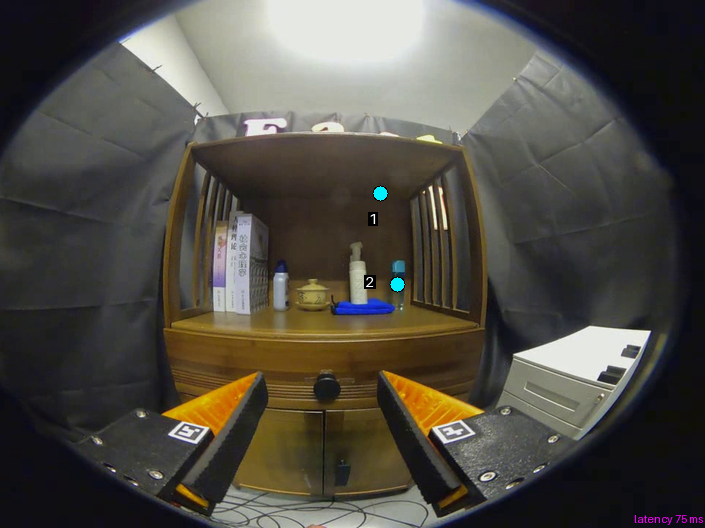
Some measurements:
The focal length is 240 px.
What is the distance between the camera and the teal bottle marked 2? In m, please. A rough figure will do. 0.63 m.
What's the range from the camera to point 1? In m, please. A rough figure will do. 0.67 m.
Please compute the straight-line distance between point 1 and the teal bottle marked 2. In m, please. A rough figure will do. 0.30 m.
